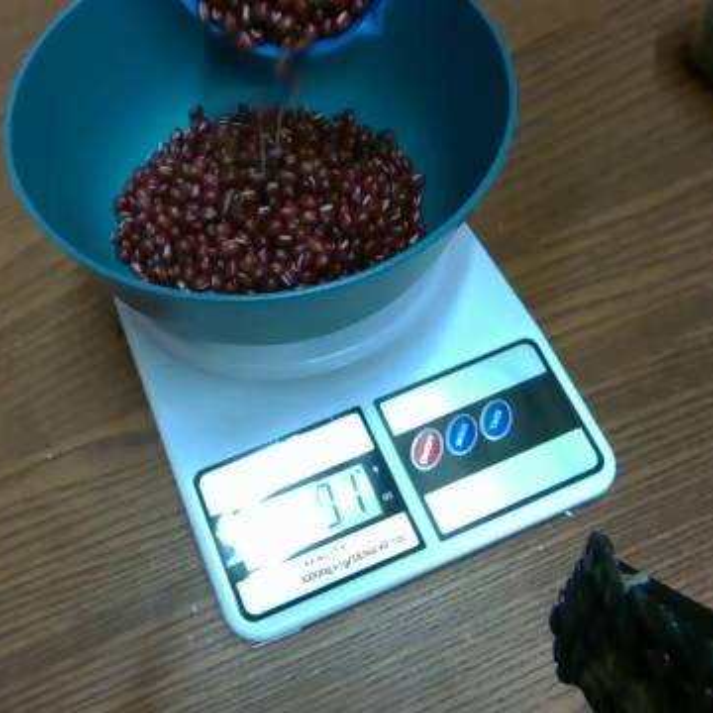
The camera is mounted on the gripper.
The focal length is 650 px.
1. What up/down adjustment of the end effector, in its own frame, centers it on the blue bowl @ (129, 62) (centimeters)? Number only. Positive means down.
-6.6
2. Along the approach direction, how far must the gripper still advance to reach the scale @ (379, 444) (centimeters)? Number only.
12.8
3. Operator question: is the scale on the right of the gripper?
yes
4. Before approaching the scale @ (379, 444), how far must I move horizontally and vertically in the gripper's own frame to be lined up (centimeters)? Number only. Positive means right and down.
(4.1, 6.1)
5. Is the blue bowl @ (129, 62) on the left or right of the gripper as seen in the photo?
left
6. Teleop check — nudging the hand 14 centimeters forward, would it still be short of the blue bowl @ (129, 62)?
yes
